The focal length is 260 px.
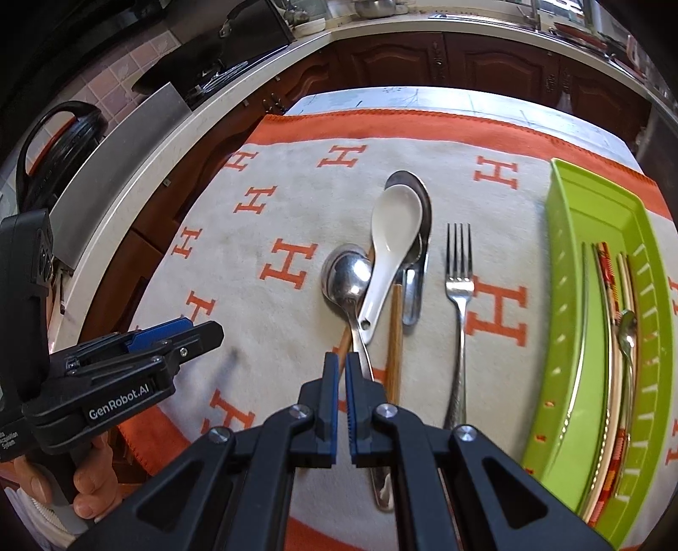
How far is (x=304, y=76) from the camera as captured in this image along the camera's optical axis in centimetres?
50.2

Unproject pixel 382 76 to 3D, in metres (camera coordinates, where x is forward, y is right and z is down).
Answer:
(0.611, 0.135, -0.691)

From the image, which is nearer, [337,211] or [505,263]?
[505,263]

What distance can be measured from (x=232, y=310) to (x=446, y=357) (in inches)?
6.90

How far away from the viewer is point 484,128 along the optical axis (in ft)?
0.76

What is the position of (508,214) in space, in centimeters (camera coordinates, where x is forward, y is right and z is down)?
(17.7, 14.1, -6.5)

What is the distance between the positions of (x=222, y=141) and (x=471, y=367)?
0.50 metres

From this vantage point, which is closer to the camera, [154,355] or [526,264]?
[154,355]

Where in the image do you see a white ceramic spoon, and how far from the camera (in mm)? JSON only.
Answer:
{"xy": [392, 242], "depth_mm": 184}

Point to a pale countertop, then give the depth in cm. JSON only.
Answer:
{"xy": [140, 170], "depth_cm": 27.5}

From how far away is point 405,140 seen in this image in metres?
0.25

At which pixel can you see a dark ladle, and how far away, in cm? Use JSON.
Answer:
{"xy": [418, 187], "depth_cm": 17.6}

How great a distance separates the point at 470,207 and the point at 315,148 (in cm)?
20.3

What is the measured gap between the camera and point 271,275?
21.6cm

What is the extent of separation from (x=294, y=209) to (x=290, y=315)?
0.11 m

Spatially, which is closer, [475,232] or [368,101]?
[475,232]

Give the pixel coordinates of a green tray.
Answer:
(564, 322)

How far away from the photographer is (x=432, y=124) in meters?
0.25

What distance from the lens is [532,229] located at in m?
0.17

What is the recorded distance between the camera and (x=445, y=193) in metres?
0.20

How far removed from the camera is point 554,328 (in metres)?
0.12

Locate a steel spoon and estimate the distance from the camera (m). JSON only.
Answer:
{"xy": [350, 276], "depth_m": 0.183}

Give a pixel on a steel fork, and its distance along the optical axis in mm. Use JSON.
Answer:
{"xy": [460, 293], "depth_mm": 163}
